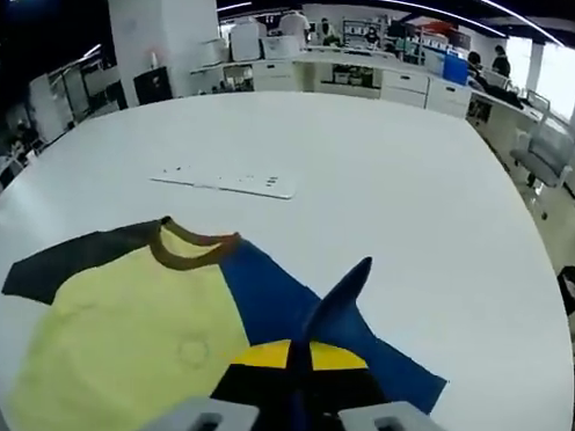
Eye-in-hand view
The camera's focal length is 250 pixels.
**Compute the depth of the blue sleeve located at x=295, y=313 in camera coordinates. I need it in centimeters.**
That's 21.0 cm.

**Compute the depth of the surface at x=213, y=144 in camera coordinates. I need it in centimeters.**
That's 50.7 cm.

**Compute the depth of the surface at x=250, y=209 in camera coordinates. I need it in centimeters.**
That's 33.9 cm.

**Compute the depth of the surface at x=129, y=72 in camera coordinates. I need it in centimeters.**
That's 216.1 cm.

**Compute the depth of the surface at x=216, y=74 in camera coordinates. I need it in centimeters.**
That's 257.5 cm.

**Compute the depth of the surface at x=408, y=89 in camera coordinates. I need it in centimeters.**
That's 165.4 cm.

